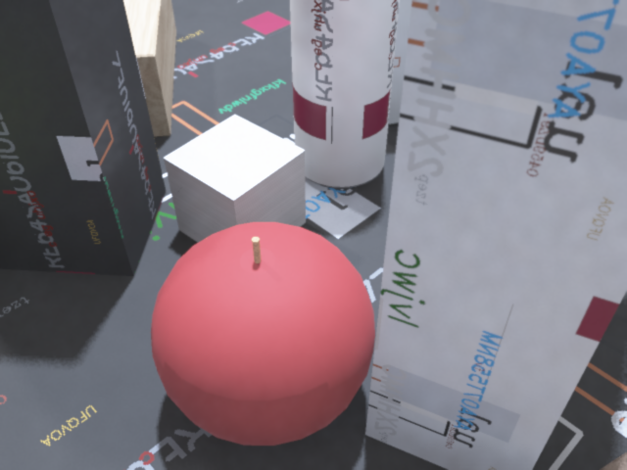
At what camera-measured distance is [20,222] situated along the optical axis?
0.291 meters

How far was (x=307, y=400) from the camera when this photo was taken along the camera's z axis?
0.677 ft

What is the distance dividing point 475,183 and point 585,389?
0.526ft

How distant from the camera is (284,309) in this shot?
0.665 ft

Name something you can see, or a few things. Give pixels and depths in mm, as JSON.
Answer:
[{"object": "cube", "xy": [236, 179], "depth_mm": 290}]

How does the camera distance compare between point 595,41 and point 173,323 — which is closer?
point 595,41

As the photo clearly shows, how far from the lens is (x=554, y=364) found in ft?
0.579

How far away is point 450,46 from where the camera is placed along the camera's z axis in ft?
0.422

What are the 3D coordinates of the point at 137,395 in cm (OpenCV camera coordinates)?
(-7.4, 6.8, 26.5)

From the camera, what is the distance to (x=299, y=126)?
34.2 cm

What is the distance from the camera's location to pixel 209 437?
0.251 metres

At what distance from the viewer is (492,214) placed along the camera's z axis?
0.499 ft

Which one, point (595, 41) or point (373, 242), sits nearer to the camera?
point (595, 41)

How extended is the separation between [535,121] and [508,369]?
3.35 inches

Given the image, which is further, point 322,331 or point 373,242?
point 373,242

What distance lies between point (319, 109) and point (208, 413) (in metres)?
0.172

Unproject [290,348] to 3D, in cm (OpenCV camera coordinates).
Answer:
(-0.7, 3.6, 20.0)

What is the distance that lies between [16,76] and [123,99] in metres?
0.057
